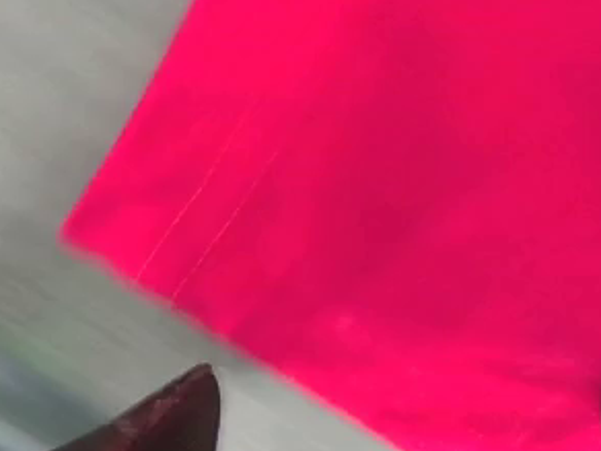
Report the depth value at the spot at pixel x=344, y=3. (in cm) No need to be exact.
12 cm.
From the camera, how far is the spot at pixel x=532, y=46 in cm? No need to be exact.
12 cm.
Does the gap between the lens and the spot at pixel x=449, y=447 exceed 8 cm? Answer yes or no.
Yes.
Checking: how far is the spot at pixel x=138, y=1 from my camera right now in cm? No need to be exact.
13 cm.
What's the distance from my viewpoint to the spot at pixel x=124, y=227 in cm? No need to be exact.
15 cm.
How far does the camera sit from the spot at pixel x=340, y=68 in cm? No need to be exact.
13 cm.
dist the spot at pixel x=97, y=33 to the spot at pixel x=344, y=3 in cm? No need to be exact.
4 cm.
